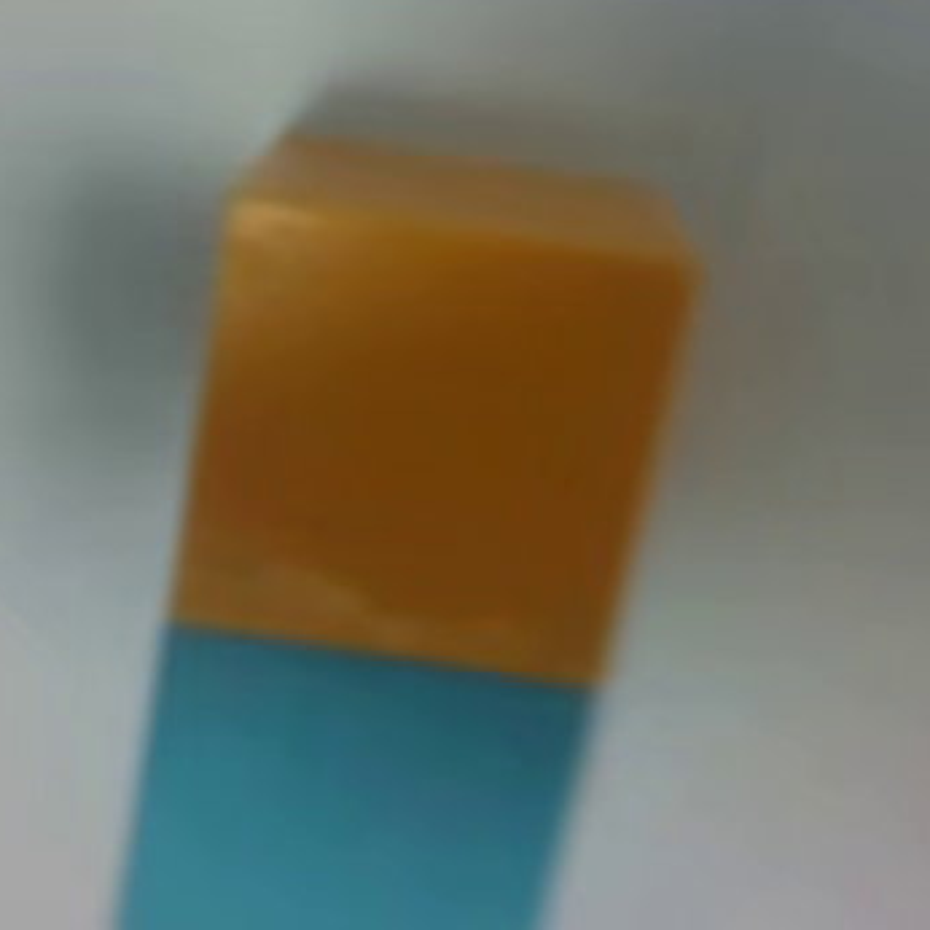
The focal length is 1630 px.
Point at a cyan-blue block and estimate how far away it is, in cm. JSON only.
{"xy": [331, 788], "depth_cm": 15.2}
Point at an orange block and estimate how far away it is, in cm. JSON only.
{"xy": [391, 520], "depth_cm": 14.6}
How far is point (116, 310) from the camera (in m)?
0.185
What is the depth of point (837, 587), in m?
0.183
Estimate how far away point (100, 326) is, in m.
0.186
